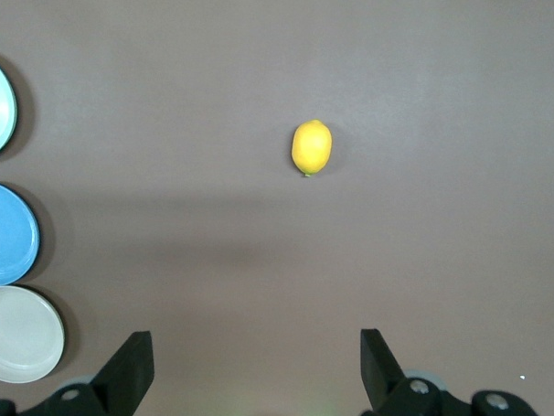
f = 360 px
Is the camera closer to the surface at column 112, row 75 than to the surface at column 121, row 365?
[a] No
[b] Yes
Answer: [a] No
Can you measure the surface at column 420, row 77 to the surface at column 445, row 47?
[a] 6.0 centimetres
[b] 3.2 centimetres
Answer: [a] 6.0 centimetres
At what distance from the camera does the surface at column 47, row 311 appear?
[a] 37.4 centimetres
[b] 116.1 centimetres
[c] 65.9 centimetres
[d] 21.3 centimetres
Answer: [c] 65.9 centimetres
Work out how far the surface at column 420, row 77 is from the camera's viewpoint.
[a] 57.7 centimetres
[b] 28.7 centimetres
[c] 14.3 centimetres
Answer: [a] 57.7 centimetres
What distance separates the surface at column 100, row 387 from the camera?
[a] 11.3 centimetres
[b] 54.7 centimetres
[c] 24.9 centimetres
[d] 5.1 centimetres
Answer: [a] 11.3 centimetres
